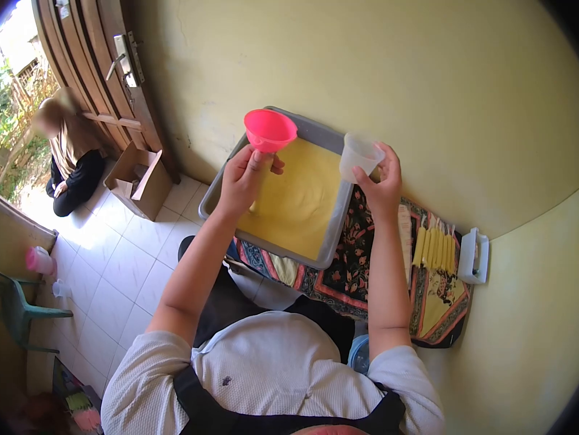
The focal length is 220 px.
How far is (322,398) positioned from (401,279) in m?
0.294

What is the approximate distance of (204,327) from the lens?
0.533 m

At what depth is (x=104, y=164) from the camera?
4.078ft

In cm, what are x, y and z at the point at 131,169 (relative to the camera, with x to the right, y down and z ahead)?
(-89.3, -27.8, 101.1)

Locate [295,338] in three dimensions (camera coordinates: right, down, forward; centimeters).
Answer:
(1.4, 25.3, 42.1)

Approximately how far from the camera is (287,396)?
0.720 ft

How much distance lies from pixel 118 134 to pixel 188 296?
120.7 centimetres

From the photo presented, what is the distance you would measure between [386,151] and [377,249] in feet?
0.663

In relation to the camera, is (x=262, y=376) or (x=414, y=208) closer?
(x=262, y=376)

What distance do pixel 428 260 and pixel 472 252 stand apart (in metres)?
0.227

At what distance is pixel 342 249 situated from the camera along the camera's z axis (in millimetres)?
607

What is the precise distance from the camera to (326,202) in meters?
0.587

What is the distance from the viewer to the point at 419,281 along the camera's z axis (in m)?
0.629

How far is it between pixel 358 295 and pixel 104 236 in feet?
4.924

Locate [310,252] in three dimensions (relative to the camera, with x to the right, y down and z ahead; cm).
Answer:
(5.2, 8.4, 53.9)

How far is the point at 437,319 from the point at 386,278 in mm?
430

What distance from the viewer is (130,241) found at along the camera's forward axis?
1.103 meters

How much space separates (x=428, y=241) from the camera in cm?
66.5

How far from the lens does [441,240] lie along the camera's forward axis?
0.686 meters
